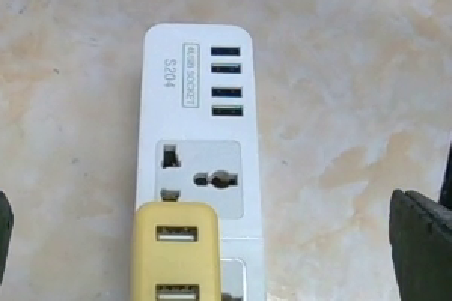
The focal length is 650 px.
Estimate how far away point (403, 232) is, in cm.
13.9
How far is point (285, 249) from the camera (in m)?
0.274
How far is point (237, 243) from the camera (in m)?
0.241
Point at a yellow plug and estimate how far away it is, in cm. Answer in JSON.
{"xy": [175, 292], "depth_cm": 18.7}
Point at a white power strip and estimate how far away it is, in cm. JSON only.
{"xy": [198, 116], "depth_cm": 26.9}
